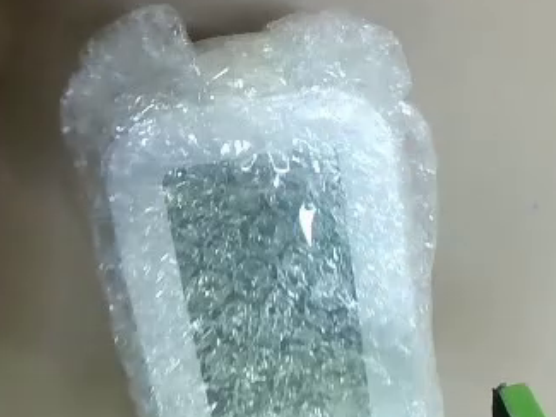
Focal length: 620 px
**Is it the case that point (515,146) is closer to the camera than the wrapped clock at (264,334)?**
Nope.

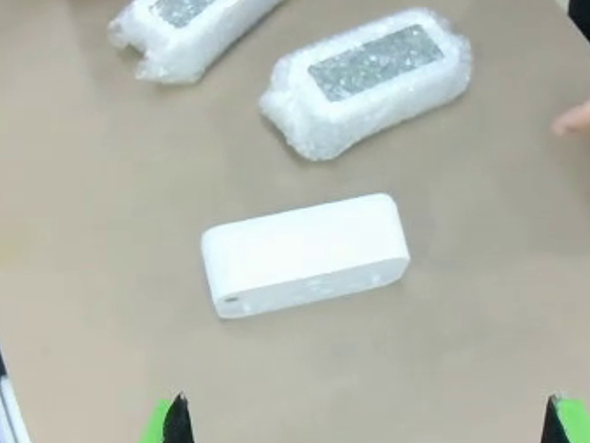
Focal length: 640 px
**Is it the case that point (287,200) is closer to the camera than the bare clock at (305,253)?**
Nope.

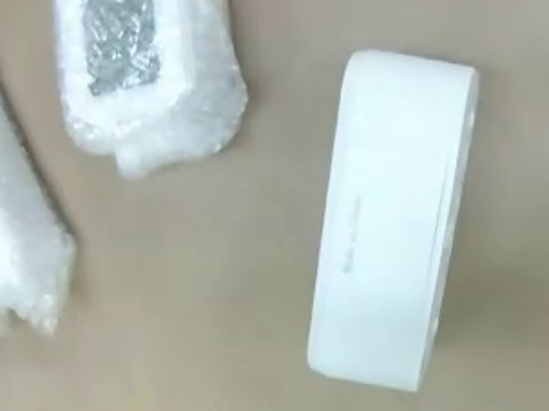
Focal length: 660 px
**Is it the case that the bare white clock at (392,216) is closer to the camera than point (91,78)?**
Yep.

